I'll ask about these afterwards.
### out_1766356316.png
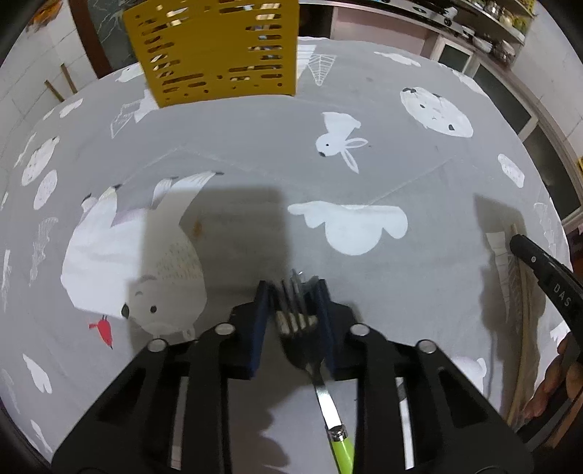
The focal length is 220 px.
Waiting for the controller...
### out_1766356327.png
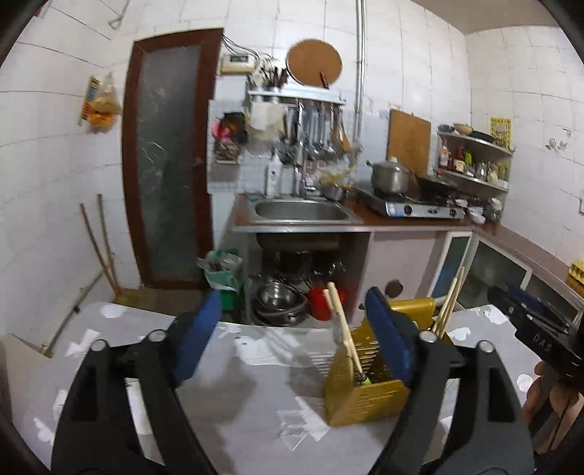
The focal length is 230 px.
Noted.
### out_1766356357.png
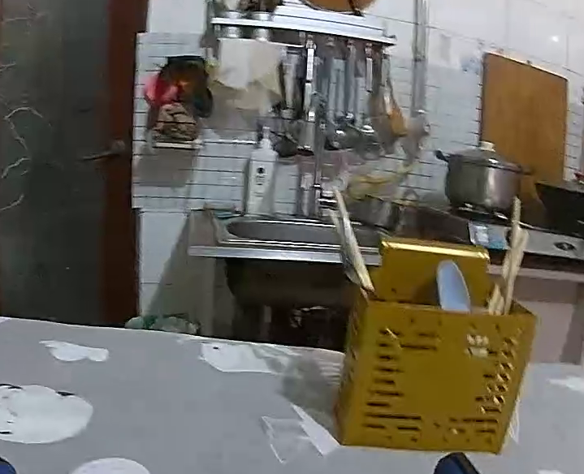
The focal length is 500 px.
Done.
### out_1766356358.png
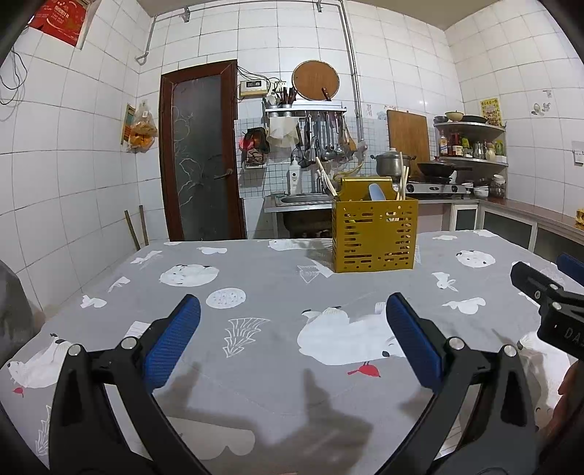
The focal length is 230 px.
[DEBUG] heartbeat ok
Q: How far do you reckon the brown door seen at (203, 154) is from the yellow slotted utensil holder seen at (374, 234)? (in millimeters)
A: 1547 mm
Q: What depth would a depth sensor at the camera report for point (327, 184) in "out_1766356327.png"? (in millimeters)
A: 1413 mm
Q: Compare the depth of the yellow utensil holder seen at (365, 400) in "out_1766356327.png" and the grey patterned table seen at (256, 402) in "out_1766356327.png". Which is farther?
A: The grey patterned table
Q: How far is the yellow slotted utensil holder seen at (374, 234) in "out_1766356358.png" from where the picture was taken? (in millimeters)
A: 369 mm
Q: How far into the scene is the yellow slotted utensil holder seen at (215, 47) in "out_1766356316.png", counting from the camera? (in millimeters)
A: 138 mm
